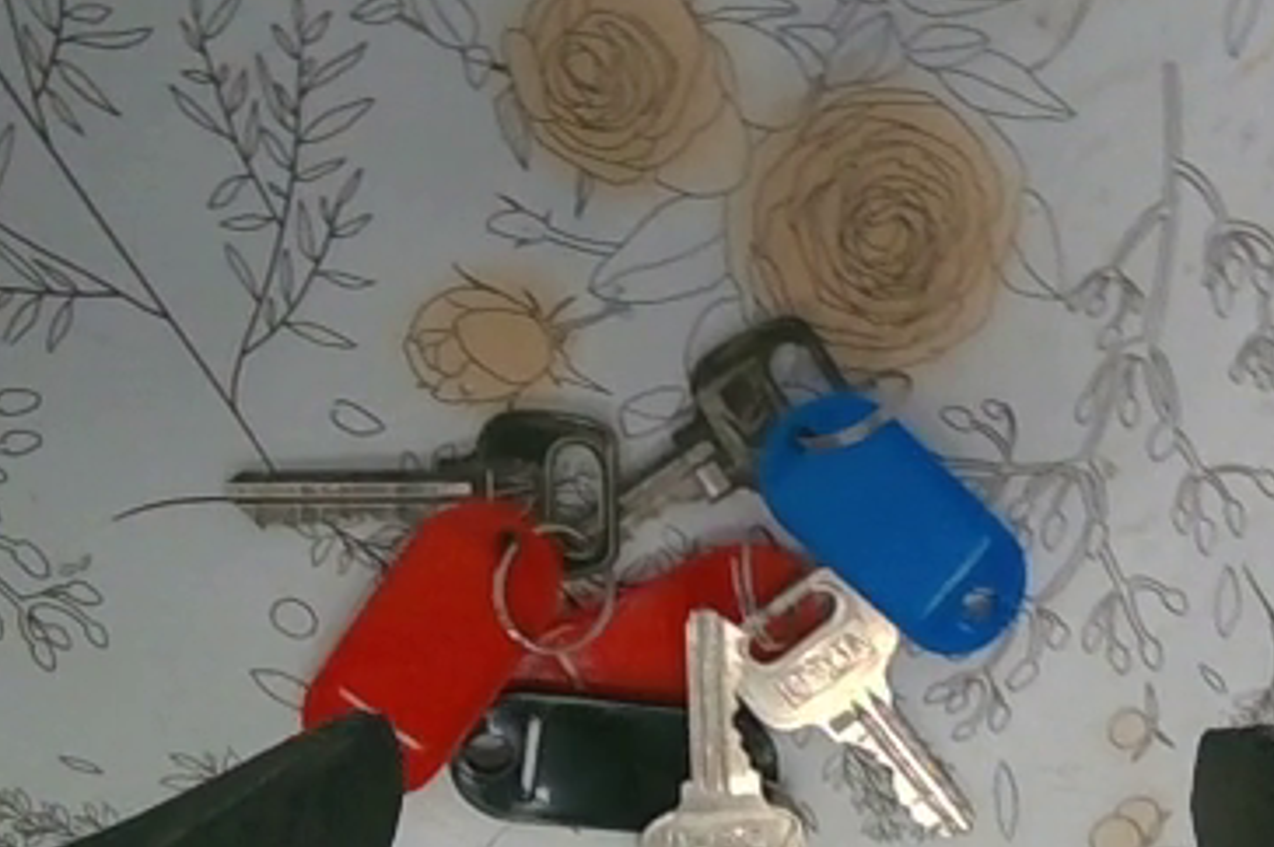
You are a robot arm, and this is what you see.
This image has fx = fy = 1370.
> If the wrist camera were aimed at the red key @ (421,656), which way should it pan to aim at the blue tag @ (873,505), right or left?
right
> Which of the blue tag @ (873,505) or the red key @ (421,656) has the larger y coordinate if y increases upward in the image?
the blue tag
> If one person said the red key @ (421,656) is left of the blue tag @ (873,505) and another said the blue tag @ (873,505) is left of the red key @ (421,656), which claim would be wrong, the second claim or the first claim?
the second claim
